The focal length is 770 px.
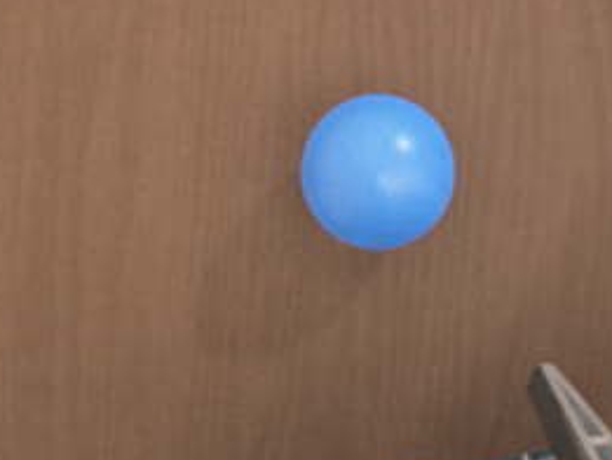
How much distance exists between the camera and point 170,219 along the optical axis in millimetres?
207

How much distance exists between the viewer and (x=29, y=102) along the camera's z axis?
0.209 m

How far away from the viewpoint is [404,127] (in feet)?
0.540

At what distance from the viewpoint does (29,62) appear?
20.8 centimetres

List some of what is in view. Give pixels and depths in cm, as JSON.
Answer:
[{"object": "ball", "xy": [378, 172], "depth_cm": 16.2}]

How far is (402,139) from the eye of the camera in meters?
0.163

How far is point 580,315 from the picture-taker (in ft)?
0.635

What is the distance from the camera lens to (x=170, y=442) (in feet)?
0.697

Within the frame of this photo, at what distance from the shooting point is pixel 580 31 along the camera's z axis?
18.7 centimetres
